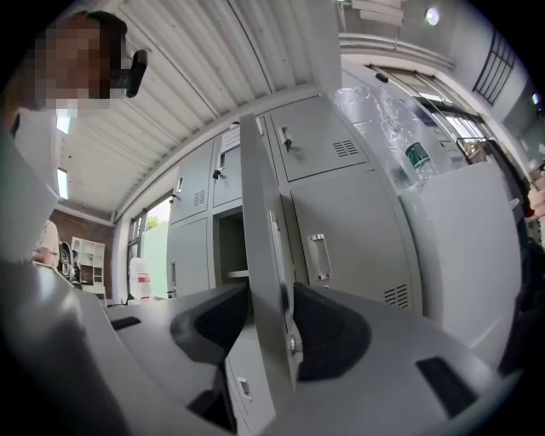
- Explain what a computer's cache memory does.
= It keeps frequently used data close to the processor so it can be accessed faster.
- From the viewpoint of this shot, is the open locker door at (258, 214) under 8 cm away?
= nope
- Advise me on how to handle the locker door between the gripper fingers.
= Grip it gently by the edge and swing it slowly along its hinge without twisting it.
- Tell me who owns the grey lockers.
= I can't tell from the photo.
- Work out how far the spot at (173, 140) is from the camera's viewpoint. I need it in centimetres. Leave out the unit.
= 141.1
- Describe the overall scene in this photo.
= A wide-angle view from a gripper shows a bank of grey metal lockers, with dark gripper fingers on either side of a door that stands open. Above is a ribbed white ceiling, and a person with a blurred face is at the upper left. Windows, shelves and other items are visible further back on both sides.
